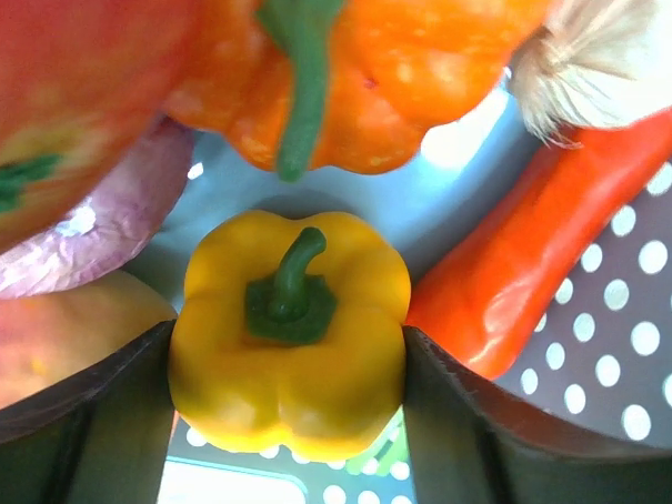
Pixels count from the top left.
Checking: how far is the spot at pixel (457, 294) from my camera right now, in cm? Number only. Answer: 14.8
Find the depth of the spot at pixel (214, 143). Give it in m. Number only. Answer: 0.146
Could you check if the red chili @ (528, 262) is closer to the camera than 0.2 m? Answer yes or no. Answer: Yes
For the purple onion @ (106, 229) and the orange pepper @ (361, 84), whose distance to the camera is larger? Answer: purple onion
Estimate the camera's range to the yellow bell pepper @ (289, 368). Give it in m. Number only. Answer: 0.116
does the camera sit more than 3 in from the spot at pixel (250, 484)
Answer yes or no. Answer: Yes
